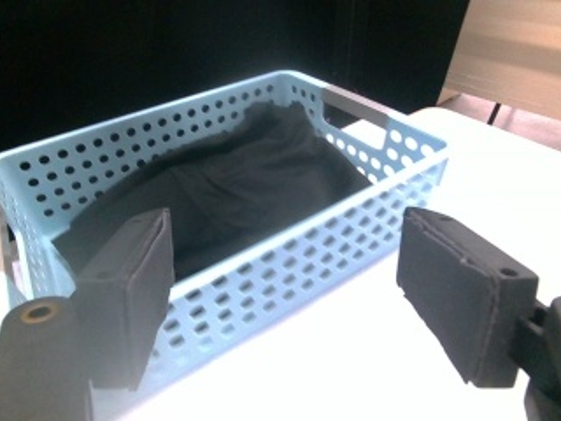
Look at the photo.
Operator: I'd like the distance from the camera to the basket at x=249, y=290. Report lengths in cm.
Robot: From the viewpoint of this photo, the basket at x=249, y=290 is 21.3 centimeters away.
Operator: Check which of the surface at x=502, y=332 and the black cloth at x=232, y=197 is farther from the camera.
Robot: As for the surface at x=502, y=332 and the black cloth at x=232, y=197, the farther away is the black cloth at x=232, y=197.
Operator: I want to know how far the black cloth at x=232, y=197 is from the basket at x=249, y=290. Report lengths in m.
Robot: The segment joining the black cloth at x=232, y=197 and the basket at x=249, y=290 has a length of 0.131 meters.
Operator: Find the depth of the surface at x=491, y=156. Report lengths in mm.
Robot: The surface at x=491, y=156 is at a depth of 406 millimeters.
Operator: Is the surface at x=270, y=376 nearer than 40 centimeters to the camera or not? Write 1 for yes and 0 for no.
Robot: 1
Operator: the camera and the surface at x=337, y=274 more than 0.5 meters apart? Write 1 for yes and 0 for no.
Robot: 0
